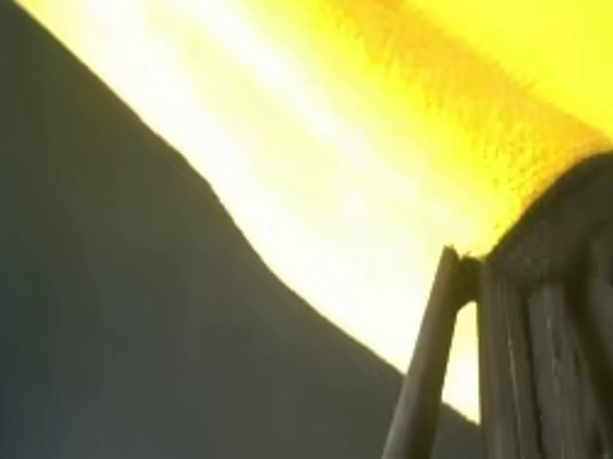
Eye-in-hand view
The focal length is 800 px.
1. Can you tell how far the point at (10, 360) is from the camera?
0.348 meters.
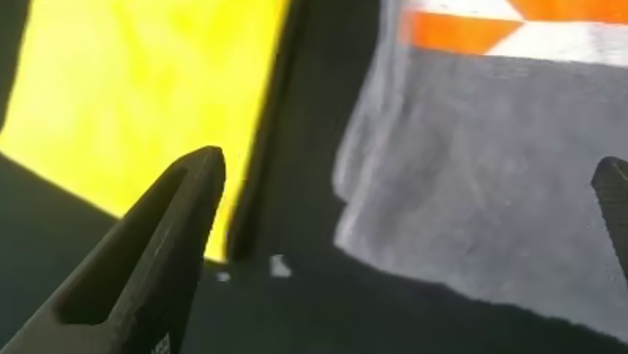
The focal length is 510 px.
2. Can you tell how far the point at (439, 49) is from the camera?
0.235 meters.
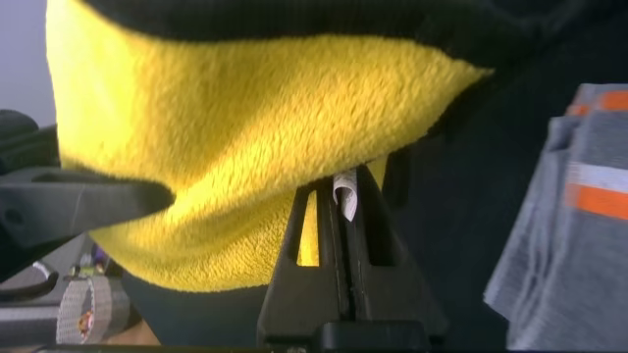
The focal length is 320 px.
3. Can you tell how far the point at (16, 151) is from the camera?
0.130 meters.
